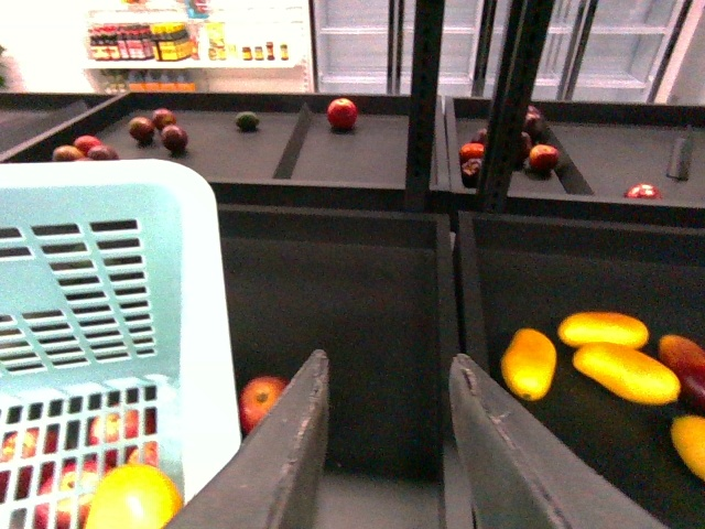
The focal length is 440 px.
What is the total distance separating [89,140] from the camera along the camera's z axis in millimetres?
1236

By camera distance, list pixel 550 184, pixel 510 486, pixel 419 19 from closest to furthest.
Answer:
pixel 510 486
pixel 419 19
pixel 550 184

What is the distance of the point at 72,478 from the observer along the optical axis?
318mm

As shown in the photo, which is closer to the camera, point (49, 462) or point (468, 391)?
point (468, 391)

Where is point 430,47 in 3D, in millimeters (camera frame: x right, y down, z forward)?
(126, -363, 713)

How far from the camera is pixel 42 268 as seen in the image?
269 millimetres

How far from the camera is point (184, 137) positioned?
1276 mm

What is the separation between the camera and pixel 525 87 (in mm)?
723

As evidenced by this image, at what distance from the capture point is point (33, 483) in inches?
12.18

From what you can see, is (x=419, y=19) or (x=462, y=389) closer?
(x=462, y=389)

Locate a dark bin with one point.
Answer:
[551,277]

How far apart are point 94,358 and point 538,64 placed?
73.6 centimetres

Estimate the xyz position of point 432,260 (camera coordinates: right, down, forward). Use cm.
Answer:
(15.3, -1.7, 84.4)

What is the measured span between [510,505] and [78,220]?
26.5 cm

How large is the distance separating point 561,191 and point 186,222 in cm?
101.2

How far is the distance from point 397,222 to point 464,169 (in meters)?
0.342

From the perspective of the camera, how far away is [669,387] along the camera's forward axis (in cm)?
54.2

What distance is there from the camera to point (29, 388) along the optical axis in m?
0.342
